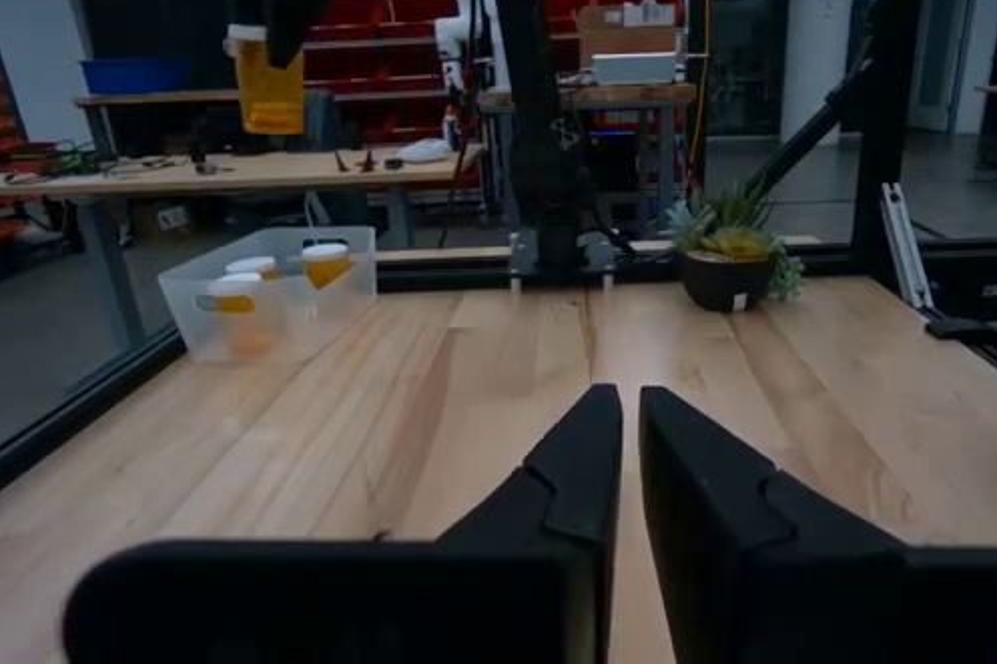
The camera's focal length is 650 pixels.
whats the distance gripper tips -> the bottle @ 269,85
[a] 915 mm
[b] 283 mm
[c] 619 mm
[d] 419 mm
[d] 419 mm
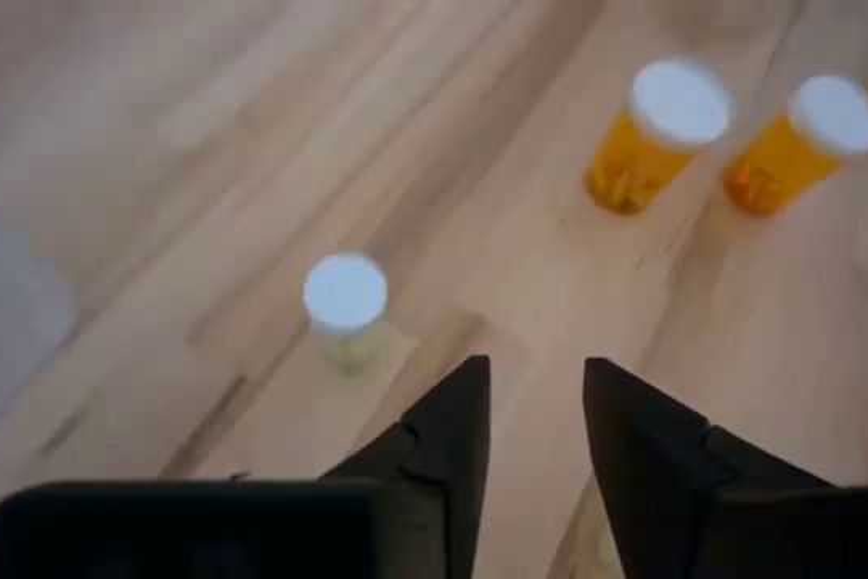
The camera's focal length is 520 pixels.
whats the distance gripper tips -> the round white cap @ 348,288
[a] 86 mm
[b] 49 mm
[a] 86 mm
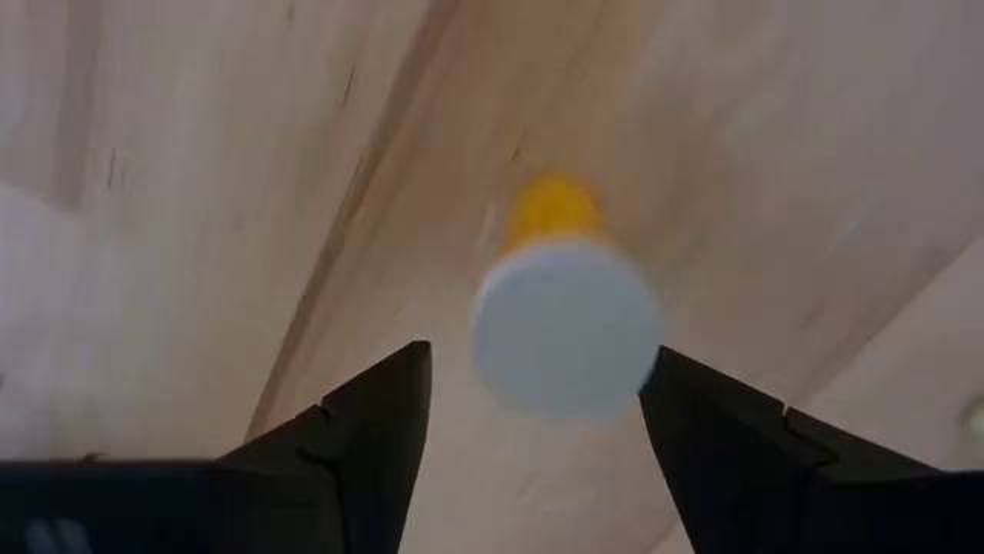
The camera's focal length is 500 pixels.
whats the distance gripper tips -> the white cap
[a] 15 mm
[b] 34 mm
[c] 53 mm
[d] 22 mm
[b] 34 mm
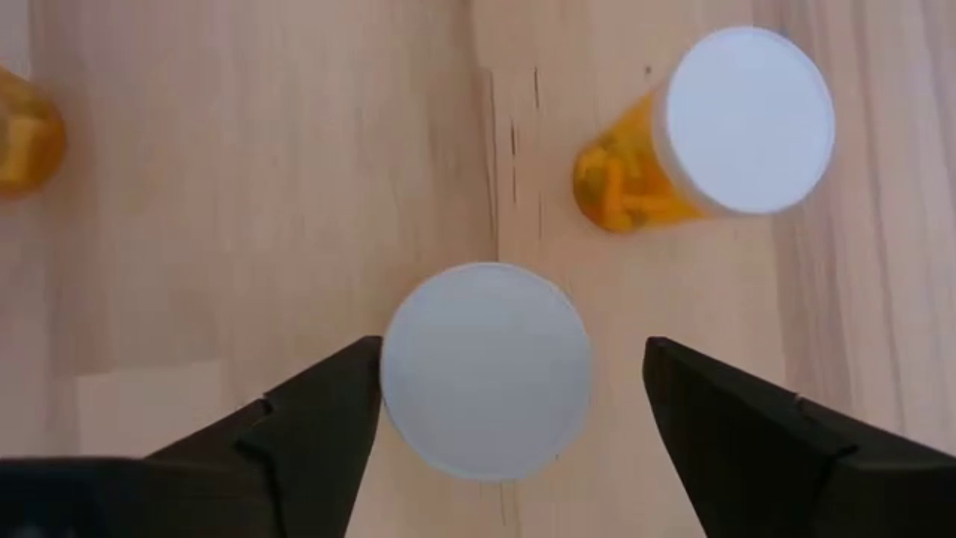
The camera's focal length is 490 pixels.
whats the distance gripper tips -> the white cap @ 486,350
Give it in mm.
15 mm
